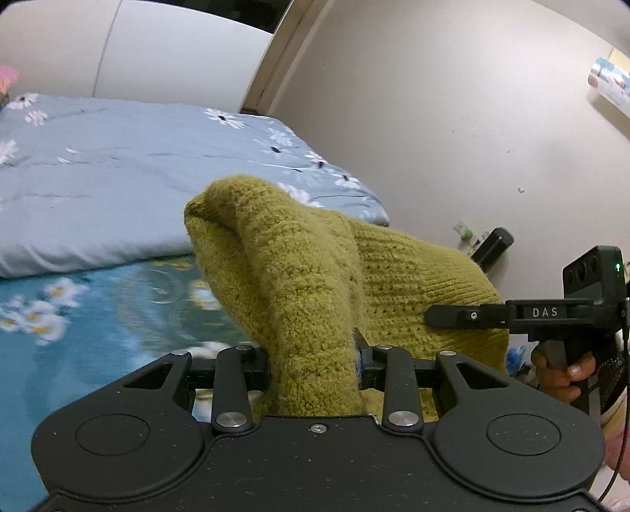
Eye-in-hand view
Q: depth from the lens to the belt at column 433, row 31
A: Not in this picture
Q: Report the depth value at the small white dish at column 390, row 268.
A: Not found
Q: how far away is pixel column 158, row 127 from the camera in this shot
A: 96.6 cm
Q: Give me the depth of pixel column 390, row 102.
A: 220.0 cm
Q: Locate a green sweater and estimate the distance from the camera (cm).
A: column 307, row 275, 10.2 cm
